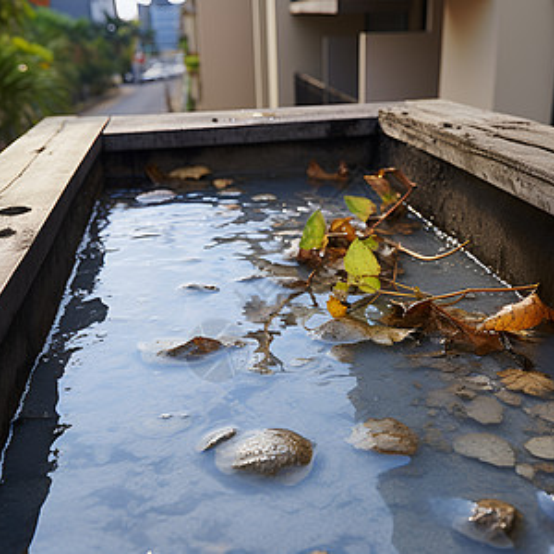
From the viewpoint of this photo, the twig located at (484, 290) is 115.8 centimetres away.
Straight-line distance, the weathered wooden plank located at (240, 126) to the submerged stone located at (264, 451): 80.7 centimetres.
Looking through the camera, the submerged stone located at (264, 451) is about 93.8 centimetres away.
